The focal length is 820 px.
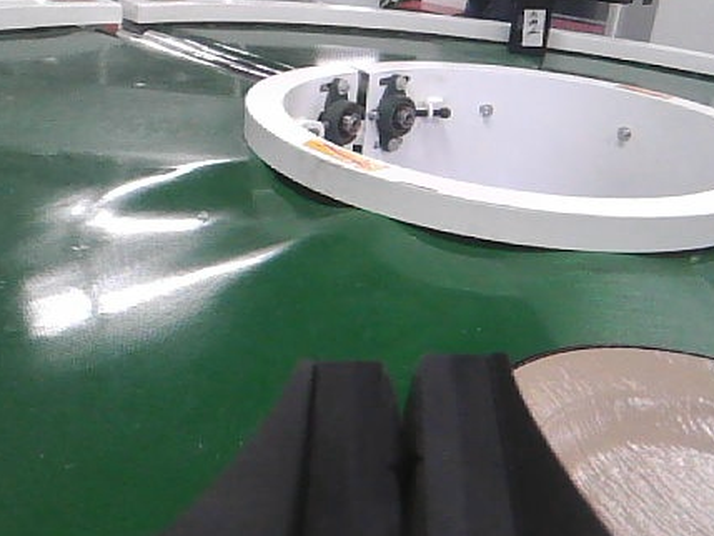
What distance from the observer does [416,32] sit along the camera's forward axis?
1.560 m

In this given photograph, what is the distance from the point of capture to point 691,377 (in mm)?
401

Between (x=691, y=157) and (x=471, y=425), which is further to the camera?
(x=691, y=157)

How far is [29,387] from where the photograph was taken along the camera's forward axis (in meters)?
0.407

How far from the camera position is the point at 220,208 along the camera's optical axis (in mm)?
639

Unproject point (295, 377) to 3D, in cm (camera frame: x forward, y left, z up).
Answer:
(11.5, 0.8, -1.5)

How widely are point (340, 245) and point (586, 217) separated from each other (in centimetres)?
18.8

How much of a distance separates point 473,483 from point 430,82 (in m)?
1.044

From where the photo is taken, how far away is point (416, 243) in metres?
0.615

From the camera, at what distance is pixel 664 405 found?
1.274 feet

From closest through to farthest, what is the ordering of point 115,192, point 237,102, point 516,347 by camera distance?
point 516,347 < point 115,192 < point 237,102

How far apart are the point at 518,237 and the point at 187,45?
0.759 m

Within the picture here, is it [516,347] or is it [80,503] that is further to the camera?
[516,347]

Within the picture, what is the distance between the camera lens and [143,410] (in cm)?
39.9

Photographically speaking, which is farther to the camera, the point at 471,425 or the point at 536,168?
the point at 536,168

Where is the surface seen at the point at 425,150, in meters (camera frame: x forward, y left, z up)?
(1.122, -0.095, 0.162)

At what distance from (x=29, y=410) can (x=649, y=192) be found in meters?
0.875

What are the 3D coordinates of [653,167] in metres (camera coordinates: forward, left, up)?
(1.057, -0.390, 0.132)

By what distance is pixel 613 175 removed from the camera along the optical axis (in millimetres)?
1106

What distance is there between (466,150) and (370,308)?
67.3 centimetres

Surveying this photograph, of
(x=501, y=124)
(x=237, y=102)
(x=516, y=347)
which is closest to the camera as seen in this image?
(x=516, y=347)

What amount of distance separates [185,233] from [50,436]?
9.31 inches

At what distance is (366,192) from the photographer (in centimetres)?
64.9
